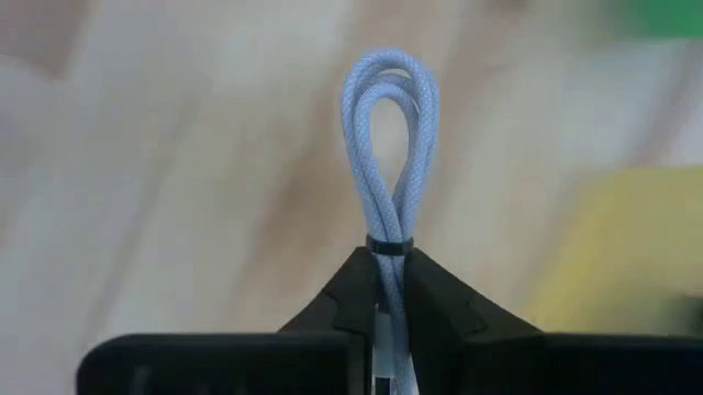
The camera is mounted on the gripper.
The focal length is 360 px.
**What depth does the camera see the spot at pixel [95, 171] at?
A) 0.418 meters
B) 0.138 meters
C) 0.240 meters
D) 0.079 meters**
B)

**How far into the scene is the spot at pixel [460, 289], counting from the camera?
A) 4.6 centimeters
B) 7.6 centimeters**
B)

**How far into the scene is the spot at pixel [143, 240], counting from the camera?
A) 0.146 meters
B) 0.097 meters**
A)

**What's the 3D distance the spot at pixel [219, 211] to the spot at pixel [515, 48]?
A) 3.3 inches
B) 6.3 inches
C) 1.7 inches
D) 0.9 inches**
B)

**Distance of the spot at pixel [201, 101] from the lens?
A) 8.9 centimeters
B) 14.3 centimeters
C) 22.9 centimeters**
B)

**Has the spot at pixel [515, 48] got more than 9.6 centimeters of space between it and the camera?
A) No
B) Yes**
B)

